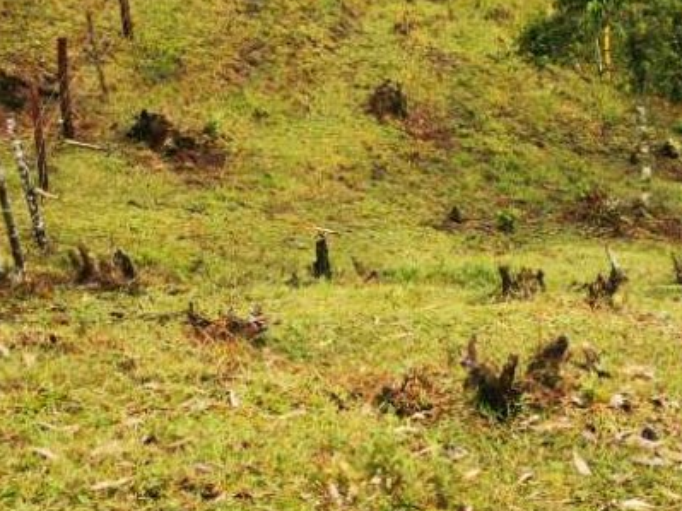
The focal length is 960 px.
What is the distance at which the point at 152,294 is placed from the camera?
12.0 m

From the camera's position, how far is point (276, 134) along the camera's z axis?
19.9m

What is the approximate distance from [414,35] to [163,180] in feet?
33.2

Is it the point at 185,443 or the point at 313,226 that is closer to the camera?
the point at 185,443

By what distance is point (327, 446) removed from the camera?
258 inches

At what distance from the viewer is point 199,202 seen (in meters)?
16.9

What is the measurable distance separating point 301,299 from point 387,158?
8.49 meters

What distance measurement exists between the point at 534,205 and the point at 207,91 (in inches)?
283

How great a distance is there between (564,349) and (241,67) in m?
14.8

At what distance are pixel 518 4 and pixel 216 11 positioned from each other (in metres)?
10.3

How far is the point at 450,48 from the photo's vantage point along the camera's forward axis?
81.8 feet

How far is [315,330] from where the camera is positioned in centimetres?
1027

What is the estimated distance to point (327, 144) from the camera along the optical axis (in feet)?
65.3

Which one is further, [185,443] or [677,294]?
[677,294]

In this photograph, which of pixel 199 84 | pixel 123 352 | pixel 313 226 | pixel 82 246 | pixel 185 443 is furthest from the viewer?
pixel 199 84

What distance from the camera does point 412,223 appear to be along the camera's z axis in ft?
58.1

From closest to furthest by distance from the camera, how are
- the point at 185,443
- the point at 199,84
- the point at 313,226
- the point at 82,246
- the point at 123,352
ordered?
the point at 185,443 → the point at 123,352 → the point at 82,246 → the point at 313,226 → the point at 199,84

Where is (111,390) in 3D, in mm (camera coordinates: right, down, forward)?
(-1666, 1002, 7610)

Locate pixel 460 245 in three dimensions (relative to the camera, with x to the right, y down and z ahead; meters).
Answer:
(2.14, -0.19, 16.89)

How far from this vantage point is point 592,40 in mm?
20007

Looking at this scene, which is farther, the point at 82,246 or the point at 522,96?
the point at 522,96

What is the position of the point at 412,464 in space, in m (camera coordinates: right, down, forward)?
(0.49, 1.38, 6.40)

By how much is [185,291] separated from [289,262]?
9.05 feet
